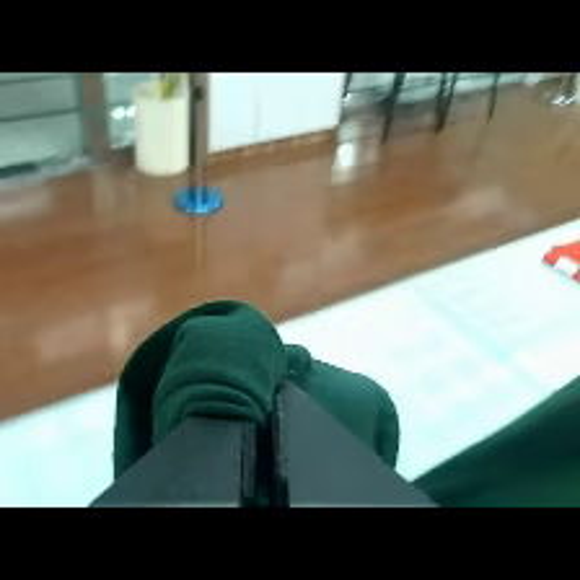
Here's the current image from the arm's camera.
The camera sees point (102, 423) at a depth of 34 inches.
